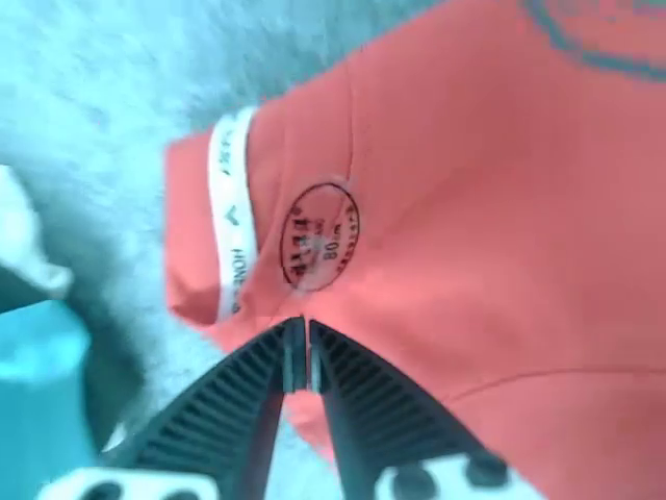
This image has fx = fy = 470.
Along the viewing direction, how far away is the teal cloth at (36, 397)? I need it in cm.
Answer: 13.1 cm
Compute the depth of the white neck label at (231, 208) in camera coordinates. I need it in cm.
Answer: 13.3 cm
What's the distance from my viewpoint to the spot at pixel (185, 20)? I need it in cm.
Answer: 13.5 cm
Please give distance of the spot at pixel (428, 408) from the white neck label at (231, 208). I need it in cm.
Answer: 7.4 cm
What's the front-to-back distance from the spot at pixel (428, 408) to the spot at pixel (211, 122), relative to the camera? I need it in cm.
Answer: 5.2 cm
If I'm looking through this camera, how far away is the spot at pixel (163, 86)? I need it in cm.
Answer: 14.2 cm
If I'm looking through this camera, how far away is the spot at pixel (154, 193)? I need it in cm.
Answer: 15.2 cm
